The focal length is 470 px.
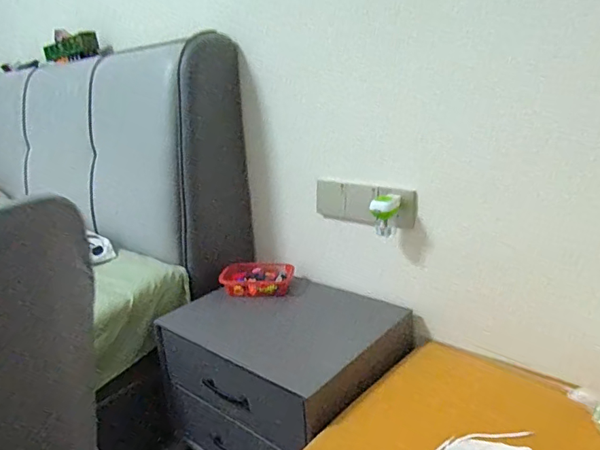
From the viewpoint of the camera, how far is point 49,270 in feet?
1.551

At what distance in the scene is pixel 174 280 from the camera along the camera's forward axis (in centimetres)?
116.1

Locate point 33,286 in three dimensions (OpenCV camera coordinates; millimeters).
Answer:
(-273, 63, 462)

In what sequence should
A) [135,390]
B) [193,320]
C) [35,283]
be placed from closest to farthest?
[35,283] → [135,390] → [193,320]

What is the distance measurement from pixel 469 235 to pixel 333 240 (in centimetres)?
31.7

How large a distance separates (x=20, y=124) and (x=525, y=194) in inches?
64.03

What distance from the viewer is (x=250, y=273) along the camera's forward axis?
1188 mm

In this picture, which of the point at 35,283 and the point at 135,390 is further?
the point at 135,390

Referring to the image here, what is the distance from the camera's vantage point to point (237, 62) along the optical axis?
1215mm

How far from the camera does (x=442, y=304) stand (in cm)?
109.0

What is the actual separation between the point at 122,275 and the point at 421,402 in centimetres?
83.1

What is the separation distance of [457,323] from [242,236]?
1.892ft

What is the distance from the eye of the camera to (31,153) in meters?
1.690

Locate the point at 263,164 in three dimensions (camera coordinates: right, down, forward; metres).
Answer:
(-0.101, -0.166, 1.279)

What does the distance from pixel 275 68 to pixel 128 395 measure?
89.1 centimetres

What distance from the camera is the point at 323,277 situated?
1.244m

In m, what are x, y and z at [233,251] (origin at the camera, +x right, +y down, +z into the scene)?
(-0.179, 0.070, 1.251)

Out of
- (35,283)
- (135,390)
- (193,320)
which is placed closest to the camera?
(35,283)

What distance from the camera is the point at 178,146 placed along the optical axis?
1140 mm

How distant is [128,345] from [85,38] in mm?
1044

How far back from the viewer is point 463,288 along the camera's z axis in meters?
1.084

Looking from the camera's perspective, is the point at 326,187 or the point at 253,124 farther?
the point at 253,124

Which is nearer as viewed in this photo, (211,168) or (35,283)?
(35,283)
